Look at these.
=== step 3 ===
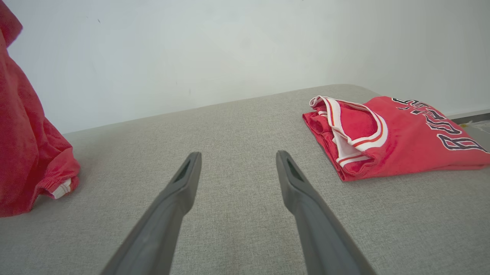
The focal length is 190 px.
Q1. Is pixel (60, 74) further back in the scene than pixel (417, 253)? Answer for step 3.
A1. yes

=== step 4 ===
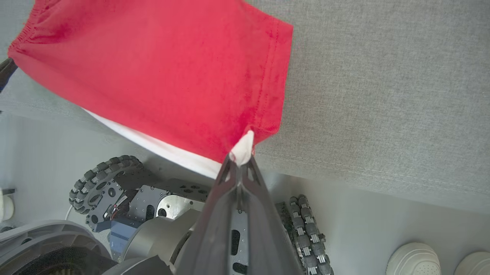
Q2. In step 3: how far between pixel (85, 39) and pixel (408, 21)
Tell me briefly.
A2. Measured point to point, pixel (85, 39) and pixel (408, 21) are 984 millimetres apart.

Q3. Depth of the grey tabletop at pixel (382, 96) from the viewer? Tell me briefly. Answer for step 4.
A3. The grey tabletop at pixel (382, 96) has a depth from the camera of 162 millimetres.

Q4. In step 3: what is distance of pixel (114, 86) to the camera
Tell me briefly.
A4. Pixel (114, 86) has a depth from the camera of 601 millimetres.

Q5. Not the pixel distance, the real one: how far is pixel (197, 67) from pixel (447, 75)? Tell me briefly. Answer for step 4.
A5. Pixel (447, 75) lies at a distance from pixel (197, 67) of about 218 millimetres.

